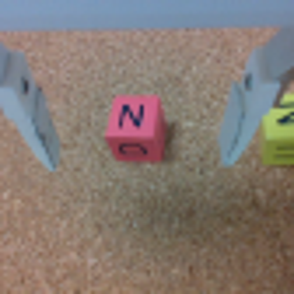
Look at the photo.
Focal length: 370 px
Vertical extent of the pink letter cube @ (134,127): 1.4 in
